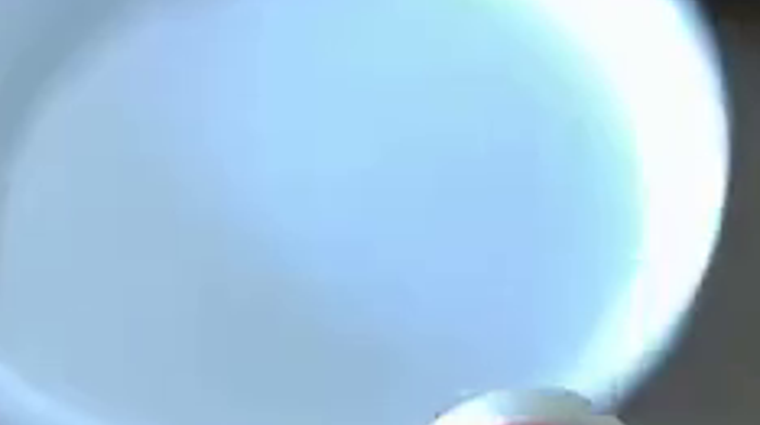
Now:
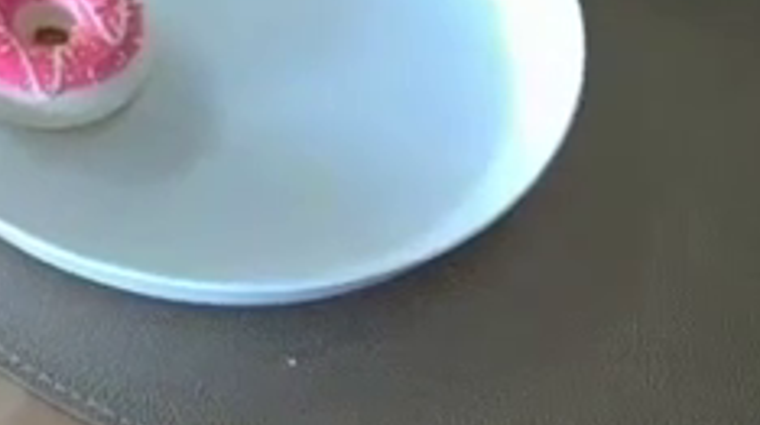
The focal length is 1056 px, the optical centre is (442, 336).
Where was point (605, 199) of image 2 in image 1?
[754, 395]
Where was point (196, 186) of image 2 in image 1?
[264, 344]
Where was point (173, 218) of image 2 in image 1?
[230, 381]
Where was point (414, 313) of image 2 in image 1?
out of view
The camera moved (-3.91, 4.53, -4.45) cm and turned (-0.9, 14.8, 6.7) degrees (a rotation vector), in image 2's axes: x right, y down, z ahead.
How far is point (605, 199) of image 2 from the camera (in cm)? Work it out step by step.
Match in image 1: (754, 395)
Lens distortion: small
Corrected for the turn = (754, 395) rotated by (0.9, -14.8, -6.7) degrees = (477, 357)
Disparity in y = 357 - 199 = 158 px
Pixels from centre = 357 - 336 = 21 px
Depth = (focal length × move down - pixels from centre × move ahead) / disparity = (1056 × 4.53 - 21 × (-4.45)) / 158 = (4783.68 - (-93.45)) / 158 = 4877.13 / 158 = 30.9 cm
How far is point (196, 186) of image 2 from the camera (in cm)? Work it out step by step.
Match in image 1: (264, 344)
Lens distortion: small
Corrected for the turn = (264, 344) rotated by (0.9, -14.8, -6.7) degrees = (-34, 367)
Disparity in x = -34 - 196 = -230 px
Pixels from centre = -34 - 442 = -476 px
Depth = (focal length × move right - pixels from centre × move ahead) / disparity = (1056 × (-3.91) - (-476) × (-4.45)) / (-230) = (-4128.96 - 2118.2) / (-230) = -6247.16 / (-230) = 27.2 cm
